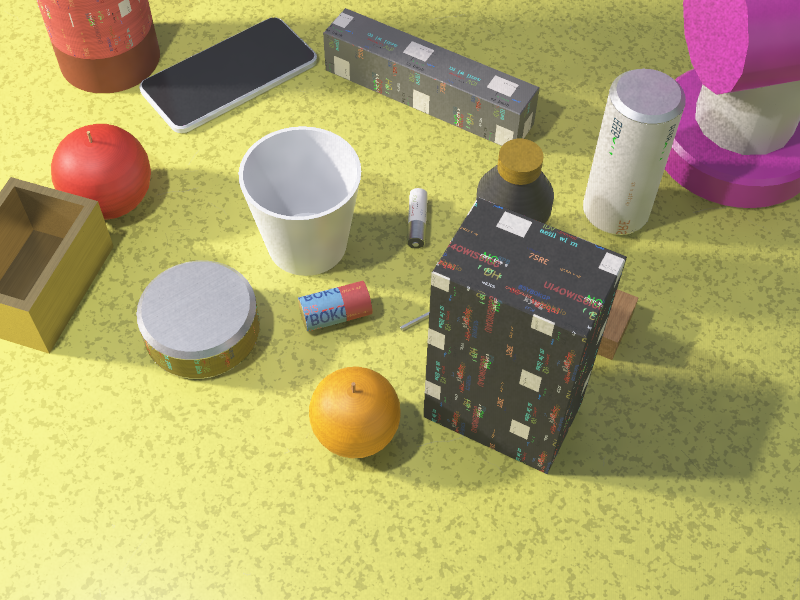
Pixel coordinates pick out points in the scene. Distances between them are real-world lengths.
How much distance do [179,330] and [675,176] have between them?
41.4 cm

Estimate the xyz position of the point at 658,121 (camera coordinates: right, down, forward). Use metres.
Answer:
(0.178, -0.123, 0.747)

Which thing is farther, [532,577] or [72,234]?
[72,234]

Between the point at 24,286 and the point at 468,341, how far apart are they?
1.200 ft

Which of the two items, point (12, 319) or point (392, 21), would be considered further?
point (392, 21)

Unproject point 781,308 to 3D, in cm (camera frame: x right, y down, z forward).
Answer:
(28.8, 0.6, 81.9)

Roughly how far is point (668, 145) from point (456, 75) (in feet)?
0.65

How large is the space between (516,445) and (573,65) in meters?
0.39

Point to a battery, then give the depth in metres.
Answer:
[417, 218], 0.846 metres

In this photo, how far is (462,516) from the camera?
0.72 metres

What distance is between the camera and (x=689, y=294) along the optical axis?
2.709 ft

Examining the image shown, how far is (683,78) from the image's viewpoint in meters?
0.91

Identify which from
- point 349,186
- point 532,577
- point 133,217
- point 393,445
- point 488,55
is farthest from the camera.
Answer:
point 488,55

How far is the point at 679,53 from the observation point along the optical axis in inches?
38.24

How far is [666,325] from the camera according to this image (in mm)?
810

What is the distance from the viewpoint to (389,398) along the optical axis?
71.9cm

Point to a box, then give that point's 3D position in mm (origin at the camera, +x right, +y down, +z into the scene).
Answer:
(430, 78), at (25, -182, 891)

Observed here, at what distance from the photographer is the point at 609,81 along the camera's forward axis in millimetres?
951

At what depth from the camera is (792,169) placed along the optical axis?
0.85 metres
